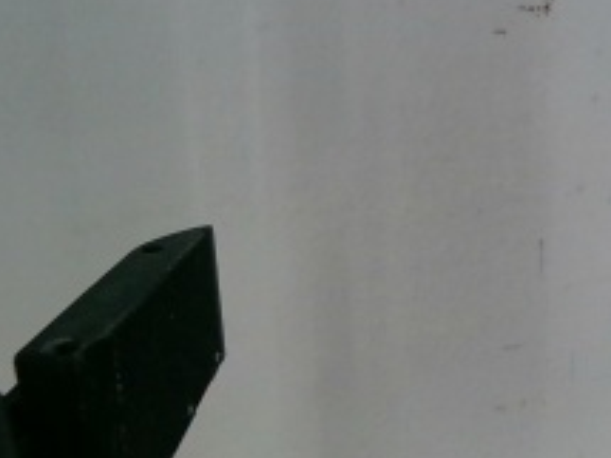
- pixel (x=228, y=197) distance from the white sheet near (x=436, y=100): 8.4 centimetres
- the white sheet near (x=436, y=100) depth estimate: 22.7 centimetres
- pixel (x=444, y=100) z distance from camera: 22.8 centimetres
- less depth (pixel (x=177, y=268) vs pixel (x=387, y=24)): pixel (x=177, y=268)
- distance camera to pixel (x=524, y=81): 22.9 centimetres
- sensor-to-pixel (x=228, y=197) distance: 22.8 centimetres
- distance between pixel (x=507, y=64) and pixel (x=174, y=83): 12.2 centimetres
